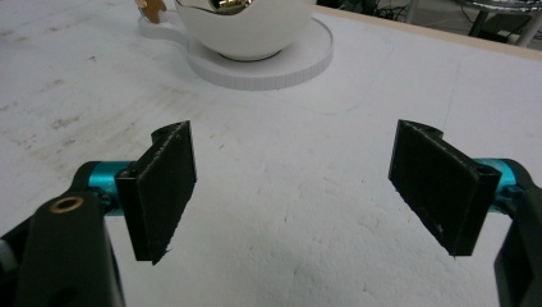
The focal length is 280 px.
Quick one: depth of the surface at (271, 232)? 0.169 m
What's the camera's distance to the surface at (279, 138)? 0.223 m
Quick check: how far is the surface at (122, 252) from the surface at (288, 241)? 0.097 m
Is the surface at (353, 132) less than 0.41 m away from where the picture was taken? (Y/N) Y
